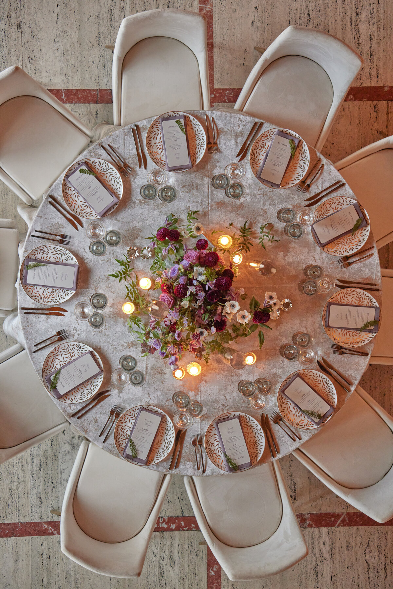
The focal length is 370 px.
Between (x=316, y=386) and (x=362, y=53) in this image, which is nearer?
(x=316, y=386)

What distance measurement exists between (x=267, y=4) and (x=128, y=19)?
5.03 ft

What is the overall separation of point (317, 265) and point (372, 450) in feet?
3.98

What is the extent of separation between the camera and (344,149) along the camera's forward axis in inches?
119

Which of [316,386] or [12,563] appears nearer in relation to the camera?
[316,386]

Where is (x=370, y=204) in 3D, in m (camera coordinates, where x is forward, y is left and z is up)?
(2.29, -1.08, 0.56)

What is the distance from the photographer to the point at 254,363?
2051 millimetres

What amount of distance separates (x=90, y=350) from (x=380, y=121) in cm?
289

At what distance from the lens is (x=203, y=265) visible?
1.63 metres

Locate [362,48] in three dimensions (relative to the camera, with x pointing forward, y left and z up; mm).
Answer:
(3008, -1350, 2002)

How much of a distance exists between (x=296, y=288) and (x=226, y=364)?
58cm

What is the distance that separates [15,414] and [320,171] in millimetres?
2299

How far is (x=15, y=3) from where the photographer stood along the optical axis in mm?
2918

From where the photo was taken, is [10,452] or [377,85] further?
[377,85]

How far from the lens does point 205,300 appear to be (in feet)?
5.36

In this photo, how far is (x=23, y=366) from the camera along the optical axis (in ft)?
7.64

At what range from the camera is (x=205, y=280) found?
1607mm

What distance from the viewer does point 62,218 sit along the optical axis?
2.03 metres

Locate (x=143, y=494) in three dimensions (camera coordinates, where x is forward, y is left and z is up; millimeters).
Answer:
(2270, 327, -1229)

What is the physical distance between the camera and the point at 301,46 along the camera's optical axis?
7.02 feet

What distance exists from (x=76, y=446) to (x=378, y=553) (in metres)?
2.60
